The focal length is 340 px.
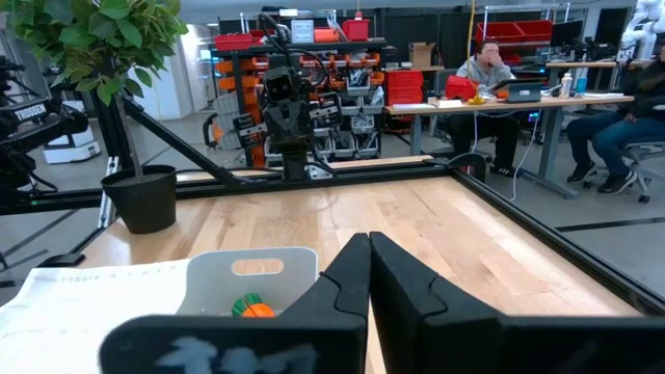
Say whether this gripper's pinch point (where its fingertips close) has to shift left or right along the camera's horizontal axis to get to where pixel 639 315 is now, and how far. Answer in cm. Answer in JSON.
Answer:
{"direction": "right", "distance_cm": 31.1}

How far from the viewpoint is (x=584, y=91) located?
2.38 metres

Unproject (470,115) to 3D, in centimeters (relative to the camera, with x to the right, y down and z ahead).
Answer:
(102.9, -54.3, 252.2)

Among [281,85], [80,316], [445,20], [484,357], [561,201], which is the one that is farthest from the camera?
[445,20]

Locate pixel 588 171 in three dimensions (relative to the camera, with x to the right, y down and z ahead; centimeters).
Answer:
(205.8, -12.6, 267.3)

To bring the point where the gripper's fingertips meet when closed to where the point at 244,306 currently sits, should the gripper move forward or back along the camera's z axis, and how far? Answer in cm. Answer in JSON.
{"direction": "forward", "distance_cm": 25.6}

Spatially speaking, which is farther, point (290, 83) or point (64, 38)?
point (290, 83)

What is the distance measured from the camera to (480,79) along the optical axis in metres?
2.45

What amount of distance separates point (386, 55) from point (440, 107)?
1.637 feet

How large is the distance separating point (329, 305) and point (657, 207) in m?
3.10

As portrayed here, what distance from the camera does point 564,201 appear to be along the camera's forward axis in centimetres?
242.0

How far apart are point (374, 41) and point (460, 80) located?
704 mm

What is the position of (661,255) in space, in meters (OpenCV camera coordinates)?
(1.746, 0.361, 1.765)

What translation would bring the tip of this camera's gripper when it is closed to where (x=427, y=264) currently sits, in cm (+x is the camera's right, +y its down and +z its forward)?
(11.9, 8.8, 35.4)

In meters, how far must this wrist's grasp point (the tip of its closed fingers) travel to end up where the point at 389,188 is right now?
0.64

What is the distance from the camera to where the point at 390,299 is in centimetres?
7.4

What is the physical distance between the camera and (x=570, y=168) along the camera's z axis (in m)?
2.94

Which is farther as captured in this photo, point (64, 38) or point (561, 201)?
point (561, 201)

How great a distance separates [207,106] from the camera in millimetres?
4648

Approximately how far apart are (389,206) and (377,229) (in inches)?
3.76

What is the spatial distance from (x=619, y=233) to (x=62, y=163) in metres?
4.98

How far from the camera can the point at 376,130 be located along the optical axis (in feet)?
7.35

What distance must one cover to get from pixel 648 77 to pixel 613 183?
75.7 cm

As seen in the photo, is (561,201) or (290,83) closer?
(290,83)

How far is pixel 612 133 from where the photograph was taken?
2347mm

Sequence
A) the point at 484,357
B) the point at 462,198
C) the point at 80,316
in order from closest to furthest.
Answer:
the point at 484,357 → the point at 80,316 → the point at 462,198

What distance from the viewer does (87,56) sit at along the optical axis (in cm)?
44.3
